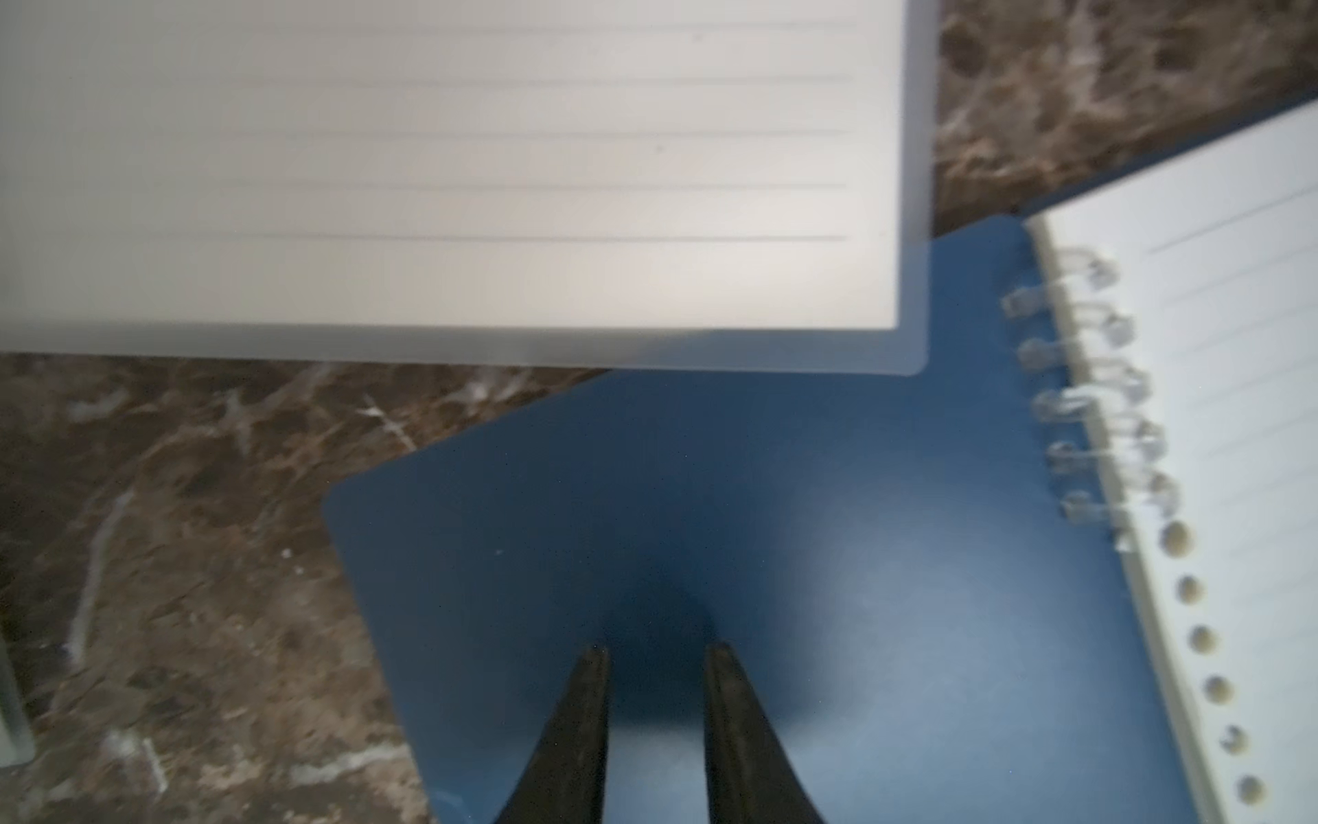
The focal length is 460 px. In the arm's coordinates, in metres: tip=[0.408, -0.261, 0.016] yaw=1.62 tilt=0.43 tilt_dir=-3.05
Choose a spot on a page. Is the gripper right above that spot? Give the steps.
Page: pixel (542, 164)
Going straight down, the gripper lands at: (654, 666)
Offset right in the image ≈ -0.020 m
Offset up in the image ≈ 0.094 m
Image right, in the arm's axes = (cos(yaw), sin(yaw)) = (cos(1.62), sin(1.62)) = (-0.049, 0.999)
Image up, in the arm's axes = (-sin(yaw), cos(yaw)) = (-0.999, -0.049)
Move = offset right × image right + offset up × image up = -0.020 × (-0.049, 0.999) + 0.094 × (-0.999, -0.049) = (-0.093, -0.025) m
New position = tip + move = (0.408, -0.261) + (-0.093, -0.025) = (0.315, -0.286) m
Length of the move = √((-0.093)² + (-0.025)²) = 0.096 m
Lined up (within 0.02 m)? 0.096 ≥ 0.02, so no
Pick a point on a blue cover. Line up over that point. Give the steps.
Blue cover: pixel (821, 519)
Going straight down, the gripper lands at: (654, 666)
Offset right in the image ≈ 0.034 m
Offset up in the image ≈ 0.030 m
Image right, in the arm's axes = (cos(yaw), sin(yaw)) = (cos(1.62), sin(1.62)) = (-0.049, 0.999)
Image up, in the arm's axes = (-sin(yaw), cos(yaw)) = (-0.999, -0.049)
Move = offset right × image right + offset up × image up = 0.034 × (-0.049, 0.999) + 0.030 × (-0.999, -0.049) = (-0.032, 0.032) m
New position = tip + move = (0.408, -0.261) + (-0.032, 0.032) = (0.376, -0.229) m
Length of the move = √((-0.032)² + 0.032²) = 0.045 m
Lined up to begin with (within 0.02 m)? 0.045 ≥ 0.02, so no
